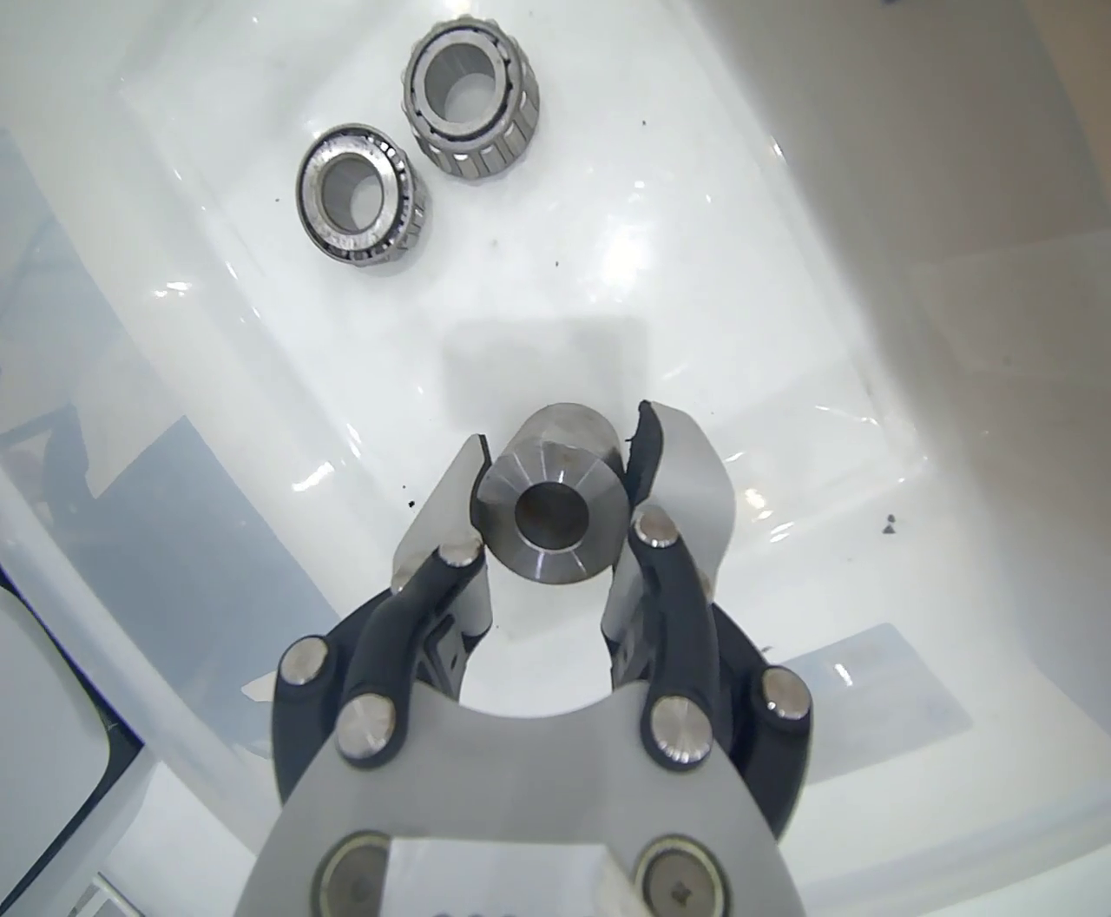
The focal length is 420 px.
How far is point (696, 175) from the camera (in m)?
0.116
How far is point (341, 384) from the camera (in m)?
0.152
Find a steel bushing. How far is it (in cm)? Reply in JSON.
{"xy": [556, 513], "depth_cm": 10.0}
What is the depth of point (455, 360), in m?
0.143
